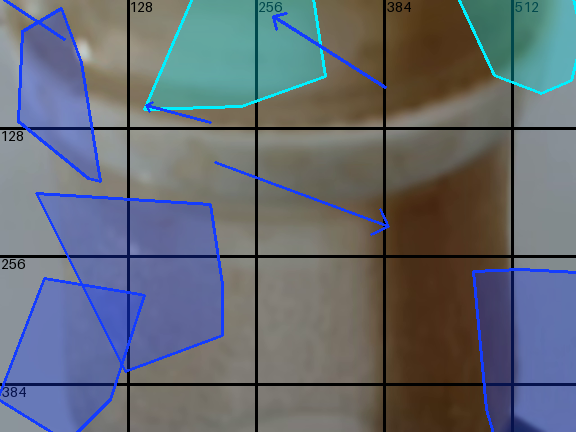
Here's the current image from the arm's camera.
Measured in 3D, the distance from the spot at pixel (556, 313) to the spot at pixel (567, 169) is eight centimetres.
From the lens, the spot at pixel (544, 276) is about thirty centimetres away.
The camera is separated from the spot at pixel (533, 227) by thirty-one centimetres.
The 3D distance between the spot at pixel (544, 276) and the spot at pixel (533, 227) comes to three centimetres.
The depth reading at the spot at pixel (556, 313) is thirty centimetres.
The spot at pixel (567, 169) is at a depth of thirty-one centimetres.
